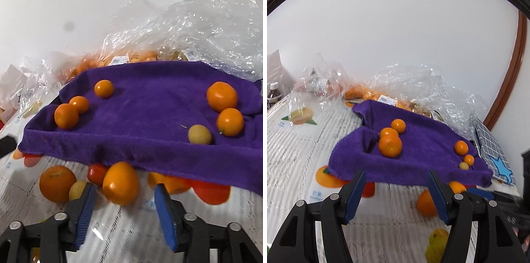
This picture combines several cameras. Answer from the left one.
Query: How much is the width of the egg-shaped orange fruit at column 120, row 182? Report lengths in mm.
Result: Probably around 31 mm.
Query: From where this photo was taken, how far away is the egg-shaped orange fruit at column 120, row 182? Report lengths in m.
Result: The camera is 0.126 m from the egg-shaped orange fruit at column 120, row 182.
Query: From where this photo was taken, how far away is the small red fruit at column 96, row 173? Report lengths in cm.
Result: 14.7 cm or so.
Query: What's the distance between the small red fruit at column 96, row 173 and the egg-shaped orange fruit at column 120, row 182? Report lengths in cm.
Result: Estimated: 3.2 cm.
